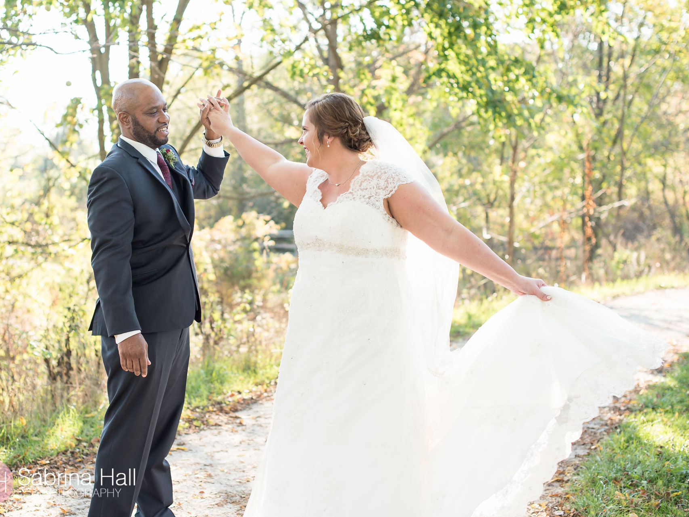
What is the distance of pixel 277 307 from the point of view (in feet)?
32.5

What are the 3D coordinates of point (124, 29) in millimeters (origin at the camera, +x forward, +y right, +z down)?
(4817, -1885, -1959)

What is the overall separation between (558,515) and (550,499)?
7.4 inches

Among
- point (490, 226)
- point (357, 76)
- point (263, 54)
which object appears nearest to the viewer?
point (357, 76)

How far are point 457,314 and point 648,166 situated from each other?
1059 centimetres

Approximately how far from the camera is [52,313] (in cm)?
616

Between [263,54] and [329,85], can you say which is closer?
[329,85]

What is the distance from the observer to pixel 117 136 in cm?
595

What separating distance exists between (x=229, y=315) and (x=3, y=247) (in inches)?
105

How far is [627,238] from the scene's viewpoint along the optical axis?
64.5 feet

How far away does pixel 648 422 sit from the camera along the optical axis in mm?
3876

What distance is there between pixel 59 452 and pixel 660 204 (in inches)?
801

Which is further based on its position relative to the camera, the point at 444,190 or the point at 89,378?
the point at 444,190

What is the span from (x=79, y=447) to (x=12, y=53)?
133 inches

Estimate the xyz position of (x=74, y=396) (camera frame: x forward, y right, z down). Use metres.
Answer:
(4.53, -2.18, 1.11)

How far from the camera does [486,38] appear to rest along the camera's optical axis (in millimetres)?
6452

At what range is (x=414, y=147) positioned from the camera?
9997mm

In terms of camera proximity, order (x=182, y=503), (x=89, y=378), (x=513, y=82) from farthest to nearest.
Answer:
(x=513, y=82) → (x=89, y=378) → (x=182, y=503)

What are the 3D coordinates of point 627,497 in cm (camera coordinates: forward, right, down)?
(287, 144, 122)

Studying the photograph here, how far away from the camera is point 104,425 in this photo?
243cm

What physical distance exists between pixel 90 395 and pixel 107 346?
2410 mm

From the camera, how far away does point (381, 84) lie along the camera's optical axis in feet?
28.2
